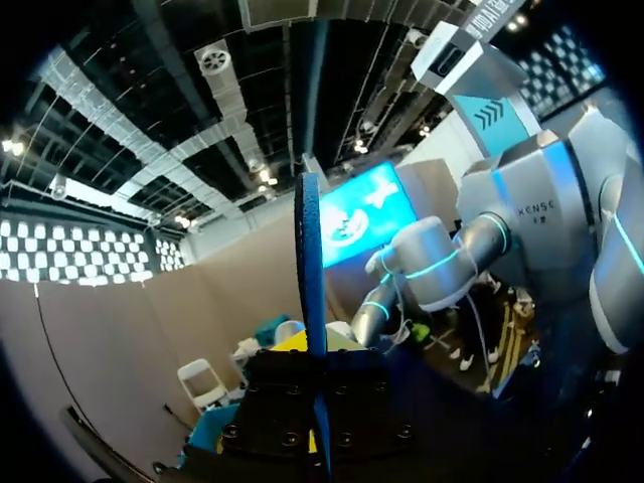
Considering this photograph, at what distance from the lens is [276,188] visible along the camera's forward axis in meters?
7.11

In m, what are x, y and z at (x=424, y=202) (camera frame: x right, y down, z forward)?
(1.216, -0.513, 2.256)

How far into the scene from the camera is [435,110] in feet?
16.82

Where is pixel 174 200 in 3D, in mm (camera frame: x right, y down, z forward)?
(-4734, -1484, 5624)

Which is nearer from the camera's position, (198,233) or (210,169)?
(210,169)

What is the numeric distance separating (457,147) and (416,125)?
16.678ft

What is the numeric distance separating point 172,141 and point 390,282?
16.750ft

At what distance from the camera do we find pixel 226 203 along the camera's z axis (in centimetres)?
656.4

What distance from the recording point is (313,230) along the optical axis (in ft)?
0.27

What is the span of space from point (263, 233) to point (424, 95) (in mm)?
5920

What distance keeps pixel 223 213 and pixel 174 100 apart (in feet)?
14.85

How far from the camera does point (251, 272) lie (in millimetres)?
2483

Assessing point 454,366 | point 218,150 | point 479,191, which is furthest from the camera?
point 218,150

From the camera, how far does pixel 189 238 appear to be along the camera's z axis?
696.3 cm

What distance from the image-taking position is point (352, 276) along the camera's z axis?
2.33 m

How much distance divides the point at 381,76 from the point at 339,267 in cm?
500.5

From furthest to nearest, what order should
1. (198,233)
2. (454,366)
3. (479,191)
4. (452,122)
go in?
(198,233), (452,122), (454,366), (479,191)

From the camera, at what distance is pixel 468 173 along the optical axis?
1.448ft

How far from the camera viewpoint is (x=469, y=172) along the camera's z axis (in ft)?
1.44

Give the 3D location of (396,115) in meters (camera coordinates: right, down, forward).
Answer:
(2.498, -4.290, 5.682)

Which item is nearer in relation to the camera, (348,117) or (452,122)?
(452,122)

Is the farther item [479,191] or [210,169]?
[210,169]

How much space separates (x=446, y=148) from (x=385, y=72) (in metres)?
3.13
